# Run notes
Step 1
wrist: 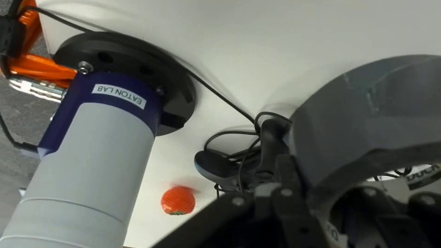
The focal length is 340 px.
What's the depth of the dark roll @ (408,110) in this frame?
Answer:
Looking through the camera, the dark roll @ (408,110) is about 11.3 centimetres away.
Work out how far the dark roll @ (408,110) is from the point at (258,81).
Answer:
Taking depth into account, the dark roll @ (408,110) and the point at (258,81) are 27.0 centimetres apart.
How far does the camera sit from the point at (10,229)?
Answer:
From the viewpoint of this photo, the point at (10,229) is 28.0 centimetres away.
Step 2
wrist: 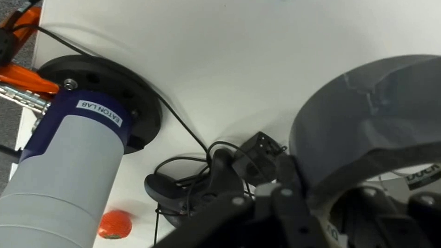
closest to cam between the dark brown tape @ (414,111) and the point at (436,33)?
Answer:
Checking the dark brown tape @ (414,111) against the point at (436,33), the one with less depth is the dark brown tape @ (414,111).
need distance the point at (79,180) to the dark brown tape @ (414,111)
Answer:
Straight-line distance, the point at (79,180) to the dark brown tape @ (414,111): 31.7 centimetres.
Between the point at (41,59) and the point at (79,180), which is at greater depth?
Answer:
Of the point at (41,59) and the point at (79,180), the camera is farther from the point at (41,59).
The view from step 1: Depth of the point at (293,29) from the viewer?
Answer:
The depth at the point at (293,29) is 31.3 centimetres.
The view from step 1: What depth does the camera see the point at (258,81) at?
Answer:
The estimated depth of the point at (258,81) from the camera is 37.9 centimetres.
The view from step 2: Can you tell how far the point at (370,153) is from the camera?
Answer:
As far as I can tell, the point at (370,153) is 10.8 centimetres from the camera.
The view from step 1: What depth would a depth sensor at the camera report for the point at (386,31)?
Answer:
Seen from the camera, the point at (386,31) lies at a depth of 30.2 centimetres.
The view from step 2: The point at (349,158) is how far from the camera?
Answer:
Relative to the camera, the point at (349,158) sits at a depth of 11.2 centimetres.
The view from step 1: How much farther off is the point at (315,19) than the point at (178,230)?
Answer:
Subtracting the depth of the point at (178,230) from that of the point at (315,19) gives 19.6 centimetres.
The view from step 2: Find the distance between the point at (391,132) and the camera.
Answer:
The distance between the lens and the point at (391,132) is 10.9 centimetres.
